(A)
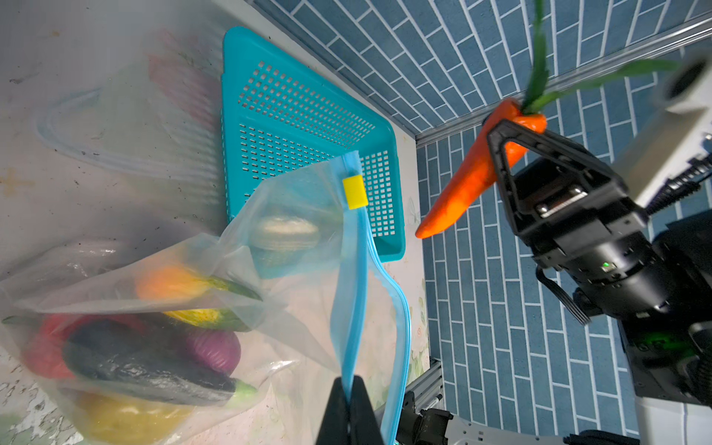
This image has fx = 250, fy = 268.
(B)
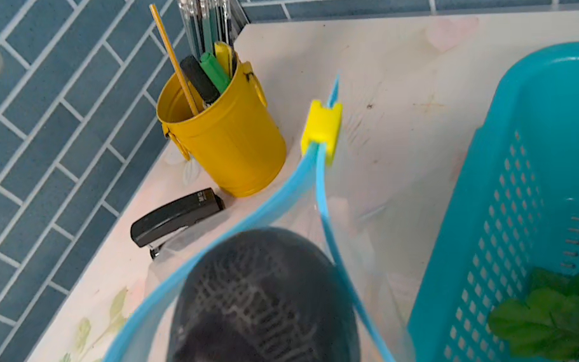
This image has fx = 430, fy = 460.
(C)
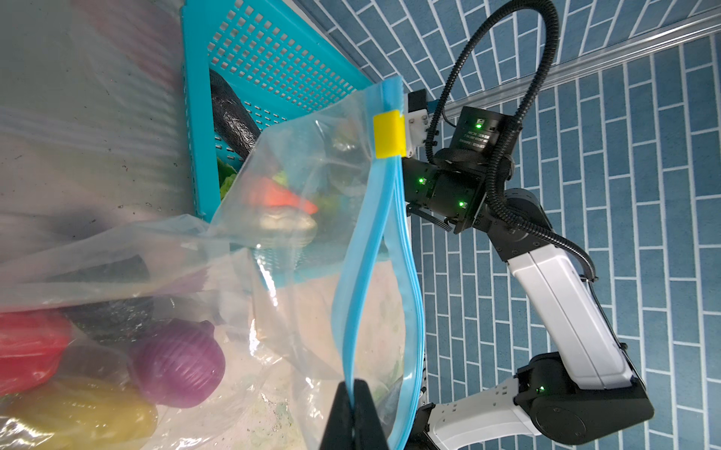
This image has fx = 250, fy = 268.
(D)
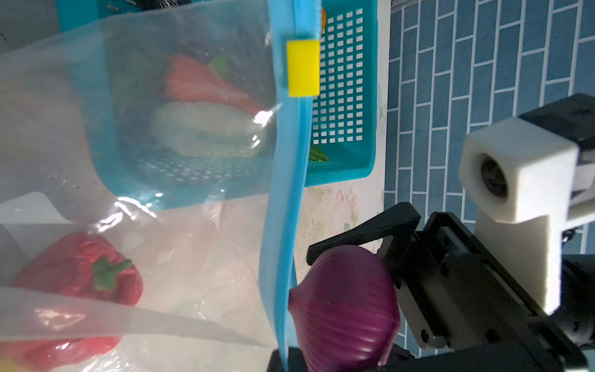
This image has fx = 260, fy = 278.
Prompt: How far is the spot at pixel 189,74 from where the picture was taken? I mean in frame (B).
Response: Approximately 39 centimetres

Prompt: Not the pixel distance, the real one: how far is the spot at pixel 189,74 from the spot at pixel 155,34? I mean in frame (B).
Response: Approximately 28 centimetres

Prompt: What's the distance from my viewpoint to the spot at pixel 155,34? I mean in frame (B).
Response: Approximately 63 centimetres

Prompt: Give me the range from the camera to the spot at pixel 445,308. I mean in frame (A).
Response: Approximately 83 centimetres

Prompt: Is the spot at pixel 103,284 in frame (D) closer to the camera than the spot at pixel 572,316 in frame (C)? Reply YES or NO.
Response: YES

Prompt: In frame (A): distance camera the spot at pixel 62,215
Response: Approximately 24 centimetres

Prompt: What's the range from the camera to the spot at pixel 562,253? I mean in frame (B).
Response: Approximately 32 centimetres

